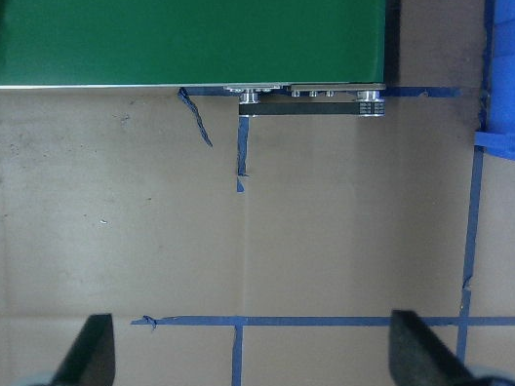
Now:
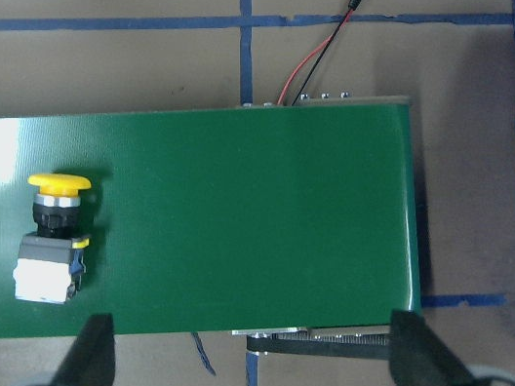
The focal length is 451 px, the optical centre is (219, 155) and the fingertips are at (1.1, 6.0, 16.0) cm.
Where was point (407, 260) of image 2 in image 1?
[375, 34]
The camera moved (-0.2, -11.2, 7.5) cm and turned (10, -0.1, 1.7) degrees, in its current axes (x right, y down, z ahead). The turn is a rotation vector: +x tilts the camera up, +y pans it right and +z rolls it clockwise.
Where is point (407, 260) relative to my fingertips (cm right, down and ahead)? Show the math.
In image 1: (375, 34)
Lens distortion: small
Without the rotation = (375, 34) rotated by (-10, 0.1, -1.7) degrees = (369, 111)
Parallax in y = 111 - 260 = -149 px
Pixels from centre = 111 - 155 = -44 px
Depth = (focal length × move down - pixels from centre × move ahead) / parallax = (451 × (-11.2) - (-44) × 7.5) / (-149) = (-5051.2 - (-330)) / (-149) = -4721.2 / (-149) = 31.7 cm
Right of the camera = (x - centre x) × depth / focal length = (407 - 219) × 31.7 / 451 = 13.2 cm
Down from the camera = (y - centre y) × depth / focal length = (260 - 155) × 31.7 / 451 = 7.4 cm
From the fingertips = (right, down, depth) - fingertips = (13.2, 7.4, 31.7) - (1.1, 6.0, 16.0) = (12.1, 1.4, 15.7) cm
Between the fingers? no
